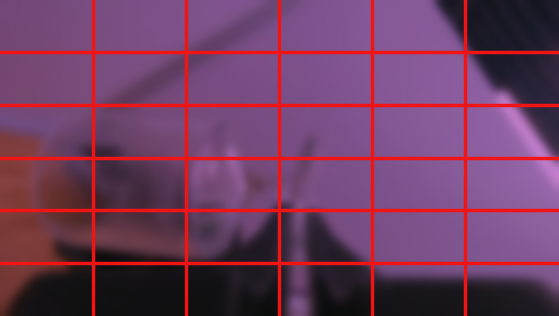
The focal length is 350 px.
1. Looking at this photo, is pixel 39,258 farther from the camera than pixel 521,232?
nope
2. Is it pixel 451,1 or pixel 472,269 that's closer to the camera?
pixel 472,269
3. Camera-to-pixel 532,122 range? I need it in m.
2.624
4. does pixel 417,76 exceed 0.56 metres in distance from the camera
yep
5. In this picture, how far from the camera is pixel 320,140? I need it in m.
0.829
